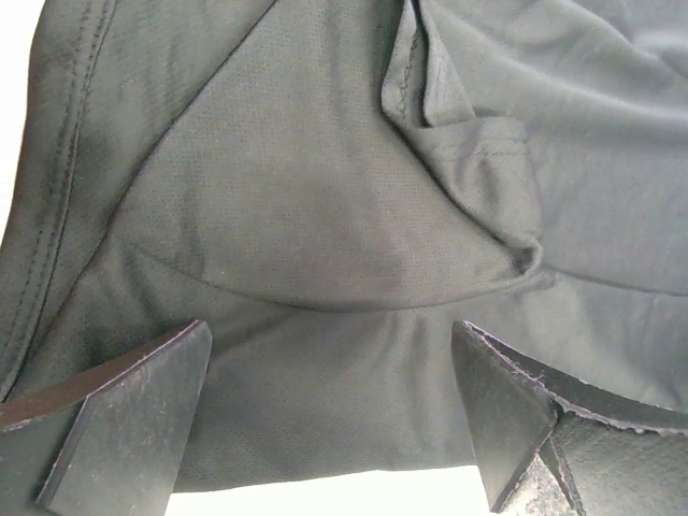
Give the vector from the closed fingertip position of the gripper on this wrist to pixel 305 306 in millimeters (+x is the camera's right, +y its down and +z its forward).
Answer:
(-10, -6, 18)

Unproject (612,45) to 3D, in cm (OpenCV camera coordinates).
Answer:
(13.7, -11.3, 21.7)

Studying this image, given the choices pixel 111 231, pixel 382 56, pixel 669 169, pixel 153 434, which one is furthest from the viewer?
pixel 669 169

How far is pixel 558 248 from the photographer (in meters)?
0.220

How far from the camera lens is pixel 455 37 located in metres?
0.178

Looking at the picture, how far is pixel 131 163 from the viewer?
0.135 metres

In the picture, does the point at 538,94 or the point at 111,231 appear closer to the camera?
the point at 111,231

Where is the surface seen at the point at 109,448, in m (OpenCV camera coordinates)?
(-0.050, 0.039, 0.086)

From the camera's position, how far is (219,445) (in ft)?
0.523

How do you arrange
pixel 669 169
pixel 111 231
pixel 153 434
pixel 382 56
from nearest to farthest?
pixel 153 434 → pixel 111 231 → pixel 382 56 → pixel 669 169

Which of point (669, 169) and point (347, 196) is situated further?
point (669, 169)

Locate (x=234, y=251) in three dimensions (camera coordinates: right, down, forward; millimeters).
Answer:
(-42, -4, 152)

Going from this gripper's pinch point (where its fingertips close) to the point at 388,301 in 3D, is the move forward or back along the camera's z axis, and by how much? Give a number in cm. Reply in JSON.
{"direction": "forward", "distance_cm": 3.4}

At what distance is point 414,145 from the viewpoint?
6.98 inches

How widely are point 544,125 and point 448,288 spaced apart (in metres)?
0.095

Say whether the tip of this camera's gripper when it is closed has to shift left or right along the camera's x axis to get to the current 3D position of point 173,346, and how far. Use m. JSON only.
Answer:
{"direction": "left", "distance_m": 0.042}

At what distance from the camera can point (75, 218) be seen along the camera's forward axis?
0.131 m

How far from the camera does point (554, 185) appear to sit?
0.213m

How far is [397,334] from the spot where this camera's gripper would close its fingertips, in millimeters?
48

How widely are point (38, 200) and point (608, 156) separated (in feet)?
0.854

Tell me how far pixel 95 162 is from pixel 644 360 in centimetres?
31.7

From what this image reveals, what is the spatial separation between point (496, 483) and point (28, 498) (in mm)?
98

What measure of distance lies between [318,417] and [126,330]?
0.083m

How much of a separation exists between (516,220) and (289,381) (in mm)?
132

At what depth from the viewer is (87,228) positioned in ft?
0.435

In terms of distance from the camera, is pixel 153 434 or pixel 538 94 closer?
pixel 153 434

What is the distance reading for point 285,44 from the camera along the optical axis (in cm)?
15.0
